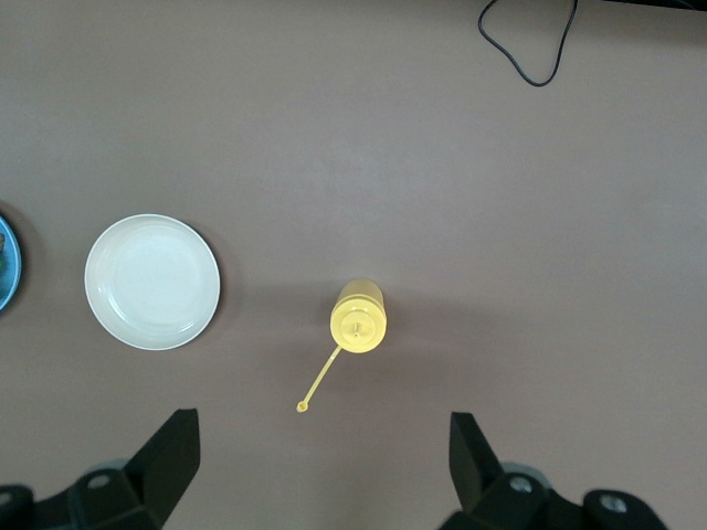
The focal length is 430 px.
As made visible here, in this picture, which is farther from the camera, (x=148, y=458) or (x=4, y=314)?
(x=4, y=314)

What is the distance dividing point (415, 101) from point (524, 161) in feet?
0.581

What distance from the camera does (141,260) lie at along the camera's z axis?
0.626 m

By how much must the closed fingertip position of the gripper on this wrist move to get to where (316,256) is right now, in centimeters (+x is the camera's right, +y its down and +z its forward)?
(-4.7, -7.5, 46.4)

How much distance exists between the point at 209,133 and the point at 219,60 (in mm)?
103

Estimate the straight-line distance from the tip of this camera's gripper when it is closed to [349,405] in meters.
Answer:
0.508

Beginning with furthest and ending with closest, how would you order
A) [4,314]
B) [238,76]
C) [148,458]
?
[4,314]
[238,76]
[148,458]

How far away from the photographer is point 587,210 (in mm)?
613

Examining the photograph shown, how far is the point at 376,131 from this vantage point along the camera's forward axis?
60.9 centimetres

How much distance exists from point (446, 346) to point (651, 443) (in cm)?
34.9

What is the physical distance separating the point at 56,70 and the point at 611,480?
1.028 meters

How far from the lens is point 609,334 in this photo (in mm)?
629

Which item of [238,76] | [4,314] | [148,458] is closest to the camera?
[148,458]

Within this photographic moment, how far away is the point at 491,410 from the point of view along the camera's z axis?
0.644 meters

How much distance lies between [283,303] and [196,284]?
5.16 inches

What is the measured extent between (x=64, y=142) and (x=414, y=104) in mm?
512

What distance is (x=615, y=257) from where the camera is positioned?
2.028 feet

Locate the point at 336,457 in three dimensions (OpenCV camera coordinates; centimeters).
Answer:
(-3.1, 29.5, 65.7)

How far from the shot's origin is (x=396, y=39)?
59.6cm

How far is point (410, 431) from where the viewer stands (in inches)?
25.61

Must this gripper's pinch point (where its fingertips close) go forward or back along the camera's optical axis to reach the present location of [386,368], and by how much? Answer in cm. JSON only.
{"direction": "forward", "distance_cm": 47.8}

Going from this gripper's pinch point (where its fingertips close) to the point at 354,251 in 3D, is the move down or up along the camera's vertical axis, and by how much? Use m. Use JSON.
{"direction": "up", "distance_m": 0.083}

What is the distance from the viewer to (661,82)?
594 mm

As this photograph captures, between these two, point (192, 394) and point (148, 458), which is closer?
point (148, 458)

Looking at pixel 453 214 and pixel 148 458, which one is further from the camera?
pixel 453 214

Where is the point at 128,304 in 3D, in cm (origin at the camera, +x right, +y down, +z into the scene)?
(-33.9, 5.6, 63.3)

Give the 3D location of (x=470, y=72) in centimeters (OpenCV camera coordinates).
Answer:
(16.0, -27.4, 59.8)
